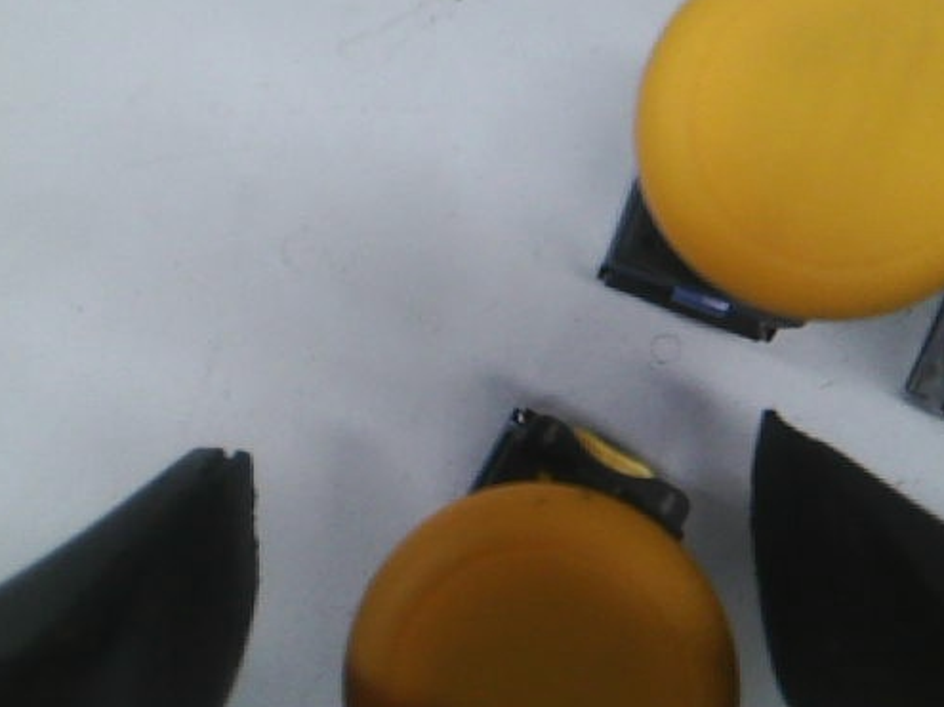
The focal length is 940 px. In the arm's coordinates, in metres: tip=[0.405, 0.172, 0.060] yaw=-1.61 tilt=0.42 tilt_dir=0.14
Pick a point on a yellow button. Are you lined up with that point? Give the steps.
Yellow button: pixel (834, 107)
Going straight down, the gripper lands at: (496, 560)
Error right in the picture ≈ 0.033 m
Error up in the picture ≈ 0.050 m
Picture right, in the arm's axes = (cos(yaw), sin(yaw)) = (cos(-1.61), sin(-1.61)) = (-0.039, -0.999)
Picture up, in the arm's axes = (-sin(yaw), cos(yaw)) = (0.999, -0.039)
Move = error right × picture right + error up × picture up = 0.033 × (-0.039, -0.999) + 0.050 × (0.999, -0.039) = (0.049, -0.035) m
Target = tip + move = (0.405, 0.172) + (0.049, -0.035) = (0.454, 0.137) m
Distance to move = √(0.049² + (-0.035)²) = 0.060 m
Lined up (within 0.02 m)? 0.060 ≥ 0.02, so no
